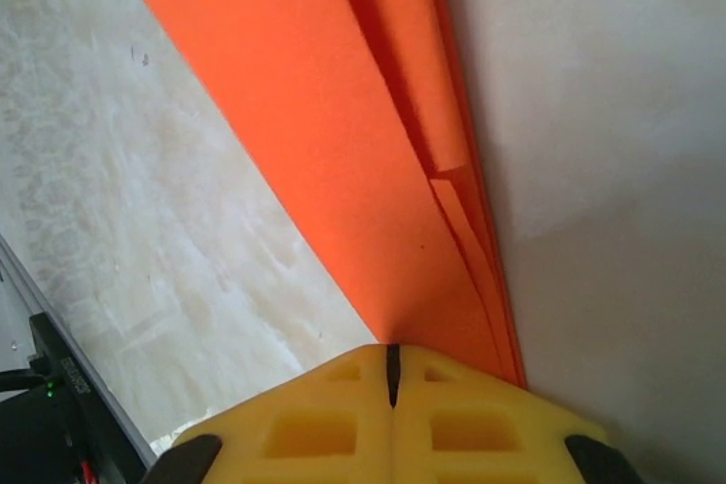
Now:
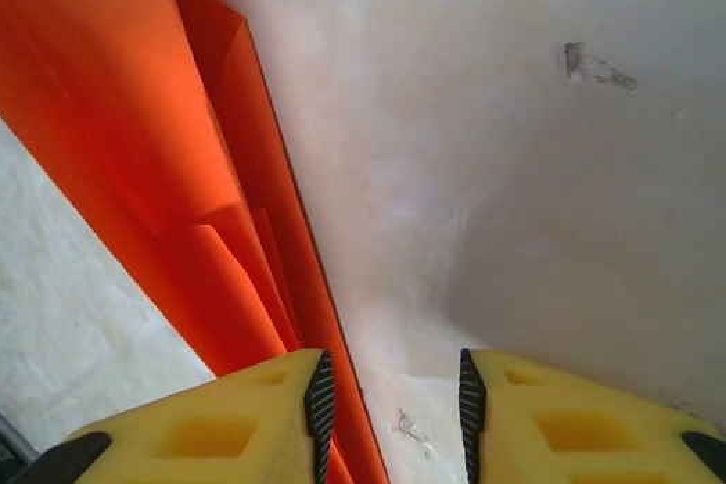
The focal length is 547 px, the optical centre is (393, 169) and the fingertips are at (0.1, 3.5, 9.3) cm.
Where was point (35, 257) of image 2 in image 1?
[109, 197]
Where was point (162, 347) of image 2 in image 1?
[244, 326]
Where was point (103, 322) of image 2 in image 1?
[175, 280]
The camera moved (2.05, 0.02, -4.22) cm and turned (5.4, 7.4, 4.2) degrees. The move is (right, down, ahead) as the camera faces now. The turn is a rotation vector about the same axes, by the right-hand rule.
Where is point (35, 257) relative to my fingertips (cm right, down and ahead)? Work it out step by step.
Match in image 1: (109, 197)
Lens distortion: small, but the parallax is too slight for a reliable depth
Depth by eye ≈ 23.7 cm
Right of the camera ≈ -15.7 cm
Down from the camera ≈ 3.8 cm
Offset = (right, down, depth) − fingertips = (-15.7, 3.8, 23.7) − (0.1, 3.5, 9.3) = (-15.8, 0.3, 14.4) cm
Is that point where the fingertips would close? no
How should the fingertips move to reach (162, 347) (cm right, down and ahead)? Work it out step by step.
Match in image 1: (244, 326)
Lens distortion: small
With the camera's turn undone = (244, 326) rotated by (-5.4, -7.4, -4.2) degrees = (173, 406)
Shift in y = 406 − 347 = 59 px
Pixels from centre = 406 − 169 = 237 px
Depth = (focal length × move down − pixels from centre × move ahead) ÷ shift = (547 × 0.02 − 237 × (-4.22)) ÷ 59 = (10.94 − (-1000.14)) ÷ 59 = 1011.08 ÷ 59 = 17.1 cm
Right of the camera = (x − centre x) × depth ÷ focal length = (162 − 393) × 17.1 ÷ 547 = -7.2 cm
Down from the camera = (y − centre y) × depth ÷ focal length = (347 − 169) × 17.1 ÷ 547 = 5.6 cm
Offset = (right, down, depth) − fingertips = (-7.2, 5.6, 17.1) − (0.1, 3.5, 9.3) = (-7.3, 2.1, 7.8) cm
Is that point where the fingertips would close? no
